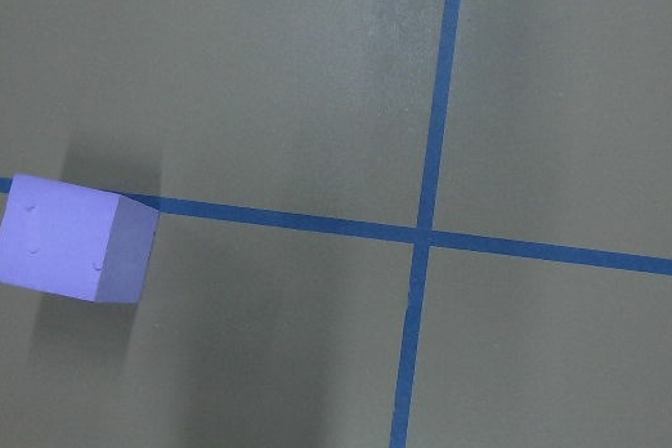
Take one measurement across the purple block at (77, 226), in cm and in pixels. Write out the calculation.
Real size ~ 5.8 cm
Edges: (62, 294), (86, 189)
Size in the image = sqrt((86 - 62)**2 + (294 - 189)**2) = 108 px
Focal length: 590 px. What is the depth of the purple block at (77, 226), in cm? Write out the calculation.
Distance from the camera = focal length * real size / size in the image = 590 * 5.8 / 108 = 31.7 cm
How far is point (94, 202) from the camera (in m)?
0.32
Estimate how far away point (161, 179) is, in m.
0.39
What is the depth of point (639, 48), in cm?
39.2
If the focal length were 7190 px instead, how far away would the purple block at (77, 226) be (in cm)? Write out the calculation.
Distance from the camera = focal length * real size / size in the image = 7190 * 5.8 / 108 = 386.1 cm
